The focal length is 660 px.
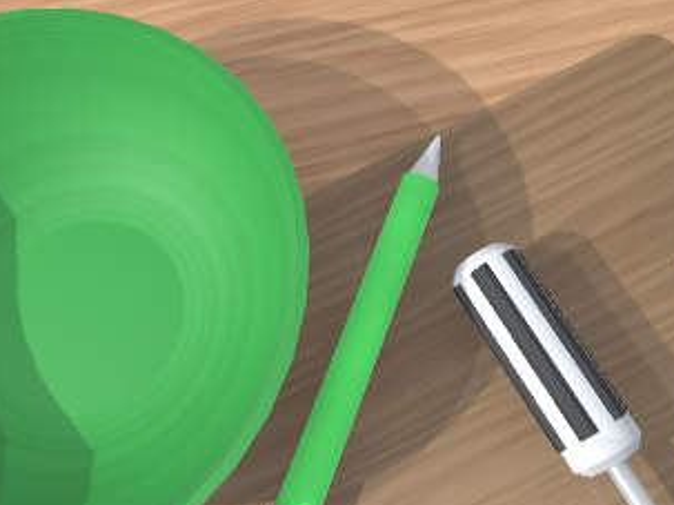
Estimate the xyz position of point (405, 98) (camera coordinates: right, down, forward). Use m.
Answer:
(0.027, -0.057, 0.245)

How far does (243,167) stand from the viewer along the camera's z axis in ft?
0.687

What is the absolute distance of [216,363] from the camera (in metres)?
0.210

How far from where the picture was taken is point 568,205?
0.223 meters

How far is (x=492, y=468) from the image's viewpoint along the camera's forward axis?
199mm

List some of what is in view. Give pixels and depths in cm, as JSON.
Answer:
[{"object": "marker", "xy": [359, 345], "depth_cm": 20.3}, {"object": "screwdriver", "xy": [561, 383], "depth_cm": 18.1}]

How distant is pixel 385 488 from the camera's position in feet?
0.660

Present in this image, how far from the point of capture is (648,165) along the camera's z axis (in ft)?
0.737

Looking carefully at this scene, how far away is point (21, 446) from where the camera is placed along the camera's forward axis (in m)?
0.213

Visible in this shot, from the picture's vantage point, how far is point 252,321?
0.673 ft

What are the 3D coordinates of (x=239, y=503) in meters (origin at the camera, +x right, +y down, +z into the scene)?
(-0.030, 0.078, 0.205)
